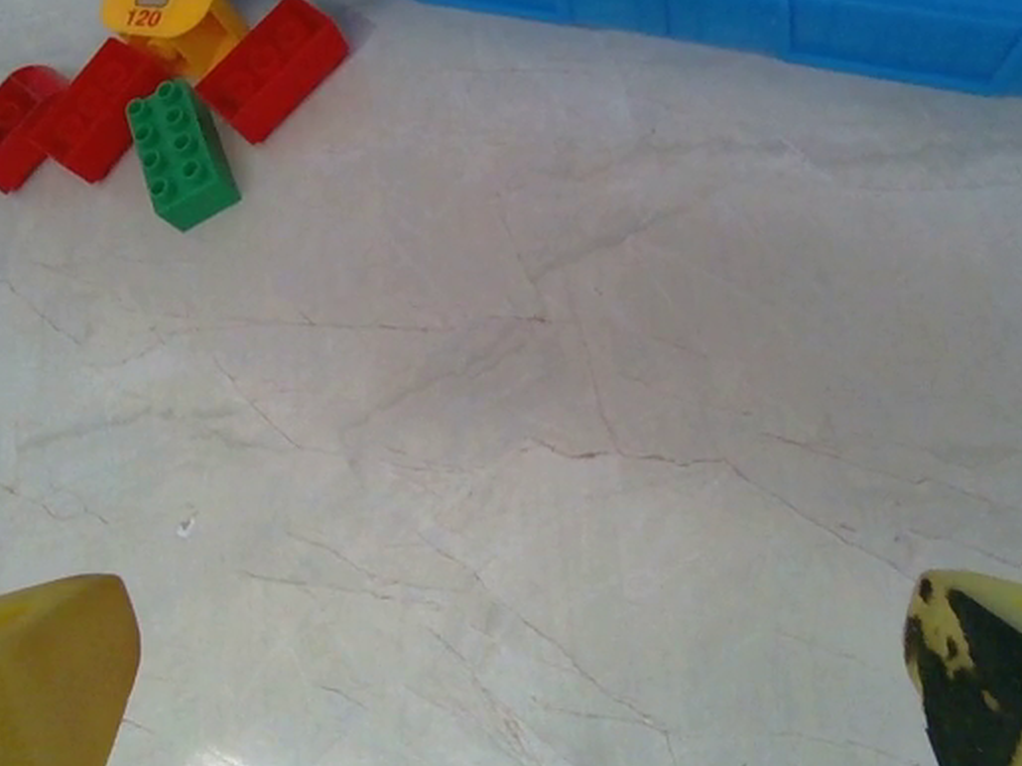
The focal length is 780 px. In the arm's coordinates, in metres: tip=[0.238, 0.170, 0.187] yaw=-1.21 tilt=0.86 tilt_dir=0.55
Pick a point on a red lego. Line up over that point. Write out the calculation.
Red lego: pixel (292, 48)
Spot straight below the gripper: (637, 626)
Offset right in the image ≈ -0.132 m
Offset up in the image ≈ 0.239 m
Image right, in the arm's axes = (cos(yaw), sin(yaw)) = (cos(-1.21), sin(-1.21)) = (0.353, -0.936)
Image up, in the arm's axes = (-sin(yaw), cos(yaw)) = (0.936, 0.353)
Move = offset right × image right + offset up × image up = -0.132 × (0.353, -0.936) + 0.239 × (0.936, 0.353) = (0.177, 0.208) m
Target = tip + move = (0.238, 0.170) + (0.177, 0.208) = (0.415, 0.378) m
Length of the move = √(0.177² + 0.208²) = 0.273 m
Lined up before moving (within 0.02 m)? 0.273 ≥ 0.02, so no
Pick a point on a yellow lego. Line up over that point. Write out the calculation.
Yellow lego: pixel (169, 10)
Spot straight below the gripper: (637, 626)
Offset right in the image ≈ -0.191 m
Offset up in the image ≈ 0.264 m
Image right, in the arm's axes = (cos(yaw), sin(yaw)) = (cos(-1.21), sin(-1.21)) = (0.353, -0.936)
Image up, in the arm's axes = (-sin(yaw), cos(yaw)) = (0.936, 0.353)
Move = offset right × image right + offset up × image up = -0.191 × (0.353, -0.936) + 0.264 × (0.936, 0.353) = (0.180, 0.272) m
Target = tip + move = (0.238, 0.170) + (0.180, 0.272) = (0.418, 0.442) m
Length of the move = √(0.180² + 0.272²) = 0.326 m
Lined up before moving (within 0.02 m)? 0.326 ≥ 0.02, so no
